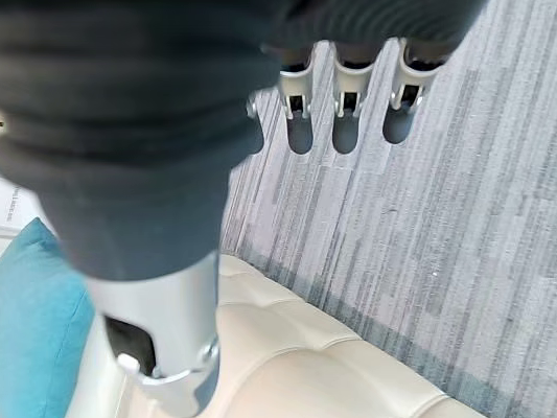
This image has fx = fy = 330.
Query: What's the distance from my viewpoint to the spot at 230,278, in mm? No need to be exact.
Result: Roughly 869 mm.
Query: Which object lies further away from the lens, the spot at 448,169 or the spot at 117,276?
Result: The spot at 448,169.
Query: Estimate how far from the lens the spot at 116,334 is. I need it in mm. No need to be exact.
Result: Roughly 68 mm.
